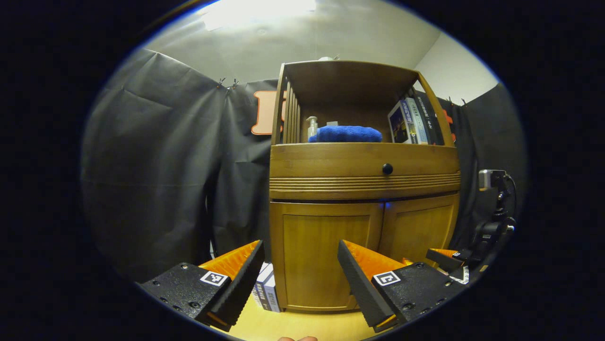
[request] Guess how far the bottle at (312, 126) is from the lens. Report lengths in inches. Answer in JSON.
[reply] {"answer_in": 23.0}
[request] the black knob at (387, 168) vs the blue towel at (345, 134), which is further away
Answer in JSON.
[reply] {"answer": "blue towel"}
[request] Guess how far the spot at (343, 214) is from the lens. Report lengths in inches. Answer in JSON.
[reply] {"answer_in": 12.2}
